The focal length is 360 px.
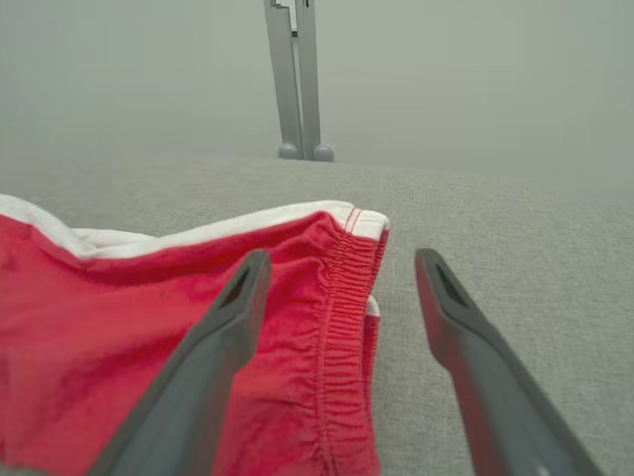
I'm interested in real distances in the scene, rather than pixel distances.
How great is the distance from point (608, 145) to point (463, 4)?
338 mm

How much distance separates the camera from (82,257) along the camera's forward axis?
198mm

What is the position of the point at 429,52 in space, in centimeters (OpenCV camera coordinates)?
(17.4, -28.7, 54.3)

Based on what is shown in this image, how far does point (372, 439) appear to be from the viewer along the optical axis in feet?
0.43

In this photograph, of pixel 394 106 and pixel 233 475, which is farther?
pixel 394 106

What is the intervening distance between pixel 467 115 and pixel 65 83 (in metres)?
0.77

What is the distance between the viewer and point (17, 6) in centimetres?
62.7

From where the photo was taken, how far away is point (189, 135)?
28.74 inches

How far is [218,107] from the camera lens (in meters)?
0.68

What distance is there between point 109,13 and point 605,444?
32.27 inches

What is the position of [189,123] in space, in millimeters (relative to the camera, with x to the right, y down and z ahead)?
(-252, -226, 713)

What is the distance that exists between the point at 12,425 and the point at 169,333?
63 millimetres

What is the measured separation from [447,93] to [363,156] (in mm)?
182

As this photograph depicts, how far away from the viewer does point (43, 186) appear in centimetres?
34.5

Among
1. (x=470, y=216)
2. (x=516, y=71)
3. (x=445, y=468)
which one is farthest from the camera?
(x=516, y=71)

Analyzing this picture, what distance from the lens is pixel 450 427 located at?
0.16m

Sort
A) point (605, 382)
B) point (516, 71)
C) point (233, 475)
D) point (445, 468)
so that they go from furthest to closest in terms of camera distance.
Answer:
point (516, 71)
point (605, 382)
point (445, 468)
point (233, 475)

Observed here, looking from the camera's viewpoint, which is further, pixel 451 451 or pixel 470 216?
pixel 470 216

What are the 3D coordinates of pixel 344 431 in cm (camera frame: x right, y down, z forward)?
(0.9, 6.6, 12.4)

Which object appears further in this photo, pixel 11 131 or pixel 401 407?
pixel 11 131

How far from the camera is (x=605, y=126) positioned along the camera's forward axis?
1.812ft

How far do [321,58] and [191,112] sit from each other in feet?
0.92

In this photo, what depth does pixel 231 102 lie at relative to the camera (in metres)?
0.67
